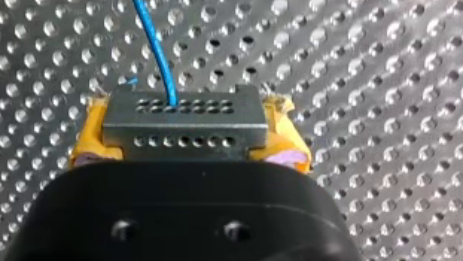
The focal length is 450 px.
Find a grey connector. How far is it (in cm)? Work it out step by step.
Position in the image: (182, 117)
Edge pixels: (104, 121), (265, 123)
Apparent size = sqrt((265 - 104)^2 + (123 - 121)^2) = 161 px
Physical size ≈ 4.2 cm
Distance from the camera = focal length * physical size / apparent size = 450 * 4.2 / 161 = 11.7 cm
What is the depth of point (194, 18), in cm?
26.0
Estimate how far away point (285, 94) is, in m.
0.27
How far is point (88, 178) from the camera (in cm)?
8.4
